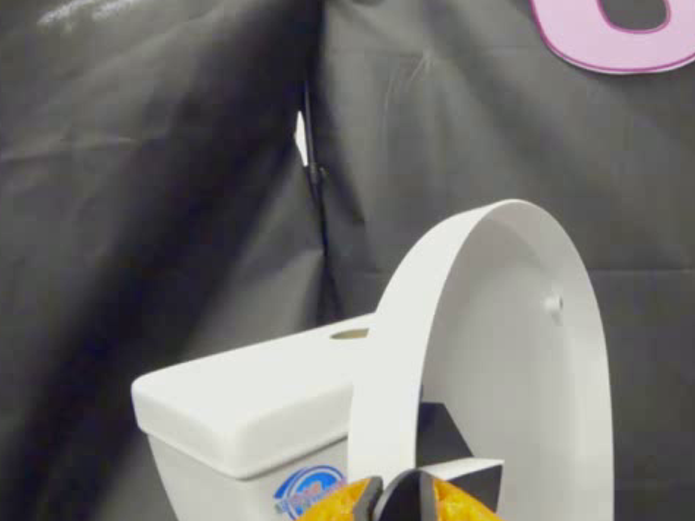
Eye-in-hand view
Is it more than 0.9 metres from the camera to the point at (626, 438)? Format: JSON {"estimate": false}
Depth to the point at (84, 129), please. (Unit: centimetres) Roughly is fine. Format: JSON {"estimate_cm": 39}
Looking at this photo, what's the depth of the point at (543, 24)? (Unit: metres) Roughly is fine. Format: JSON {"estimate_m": 0.55}
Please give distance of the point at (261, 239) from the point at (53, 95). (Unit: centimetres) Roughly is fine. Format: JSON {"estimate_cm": 32}
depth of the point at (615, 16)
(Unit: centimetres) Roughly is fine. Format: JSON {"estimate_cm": 50}
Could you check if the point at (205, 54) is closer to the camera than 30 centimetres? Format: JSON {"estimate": false}
